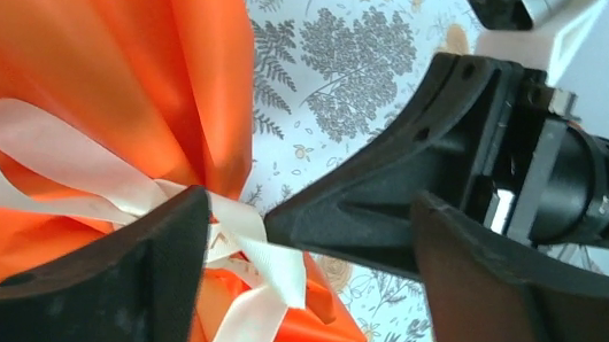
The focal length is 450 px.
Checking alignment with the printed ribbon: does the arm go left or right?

Left

